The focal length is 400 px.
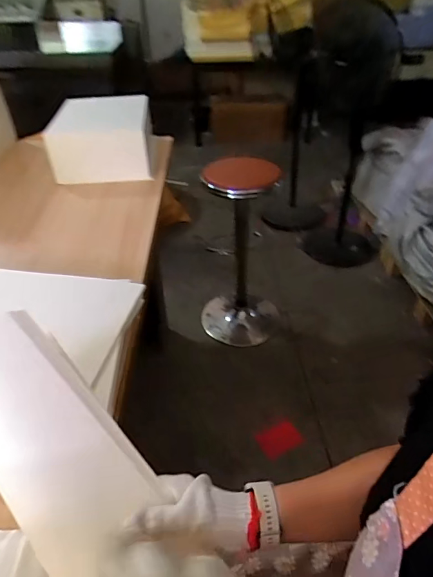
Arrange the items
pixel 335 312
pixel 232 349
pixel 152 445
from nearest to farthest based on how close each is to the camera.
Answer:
1. pixel 152 445
2. pixel 232 349
3. pixel 335 312

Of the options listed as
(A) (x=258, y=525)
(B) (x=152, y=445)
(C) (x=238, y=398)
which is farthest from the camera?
(C) (x=238, y=398)

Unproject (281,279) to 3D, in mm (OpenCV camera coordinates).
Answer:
(367, -49, 2273)

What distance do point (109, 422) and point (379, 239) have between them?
254.9 centimetres

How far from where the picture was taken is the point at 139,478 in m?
0.42

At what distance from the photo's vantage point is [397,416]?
1708 millimetres

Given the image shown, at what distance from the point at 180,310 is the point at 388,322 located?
1.21 metres

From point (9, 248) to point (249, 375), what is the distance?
1174 mm

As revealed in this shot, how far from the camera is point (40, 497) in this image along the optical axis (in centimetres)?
40.2

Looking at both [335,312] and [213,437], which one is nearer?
[213,437]

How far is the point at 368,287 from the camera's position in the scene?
7.930 ft

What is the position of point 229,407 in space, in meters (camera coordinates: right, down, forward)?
(0.052, 0.497, 1.684)

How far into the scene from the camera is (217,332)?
2106 mm

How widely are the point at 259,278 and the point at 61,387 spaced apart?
1844 mm

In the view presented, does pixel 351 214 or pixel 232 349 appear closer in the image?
pixel 232 349

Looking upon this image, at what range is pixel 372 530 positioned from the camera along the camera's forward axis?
310 mm

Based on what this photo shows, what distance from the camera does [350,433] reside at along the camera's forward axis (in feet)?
5.49

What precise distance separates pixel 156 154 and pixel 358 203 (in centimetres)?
158.4

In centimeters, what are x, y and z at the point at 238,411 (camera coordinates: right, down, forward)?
(9.2, 51.1, 167.9)

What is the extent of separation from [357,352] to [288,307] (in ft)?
1.33

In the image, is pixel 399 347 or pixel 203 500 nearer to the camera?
pixel 203 500

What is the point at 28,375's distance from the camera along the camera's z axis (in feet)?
1.47

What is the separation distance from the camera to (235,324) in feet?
6.58
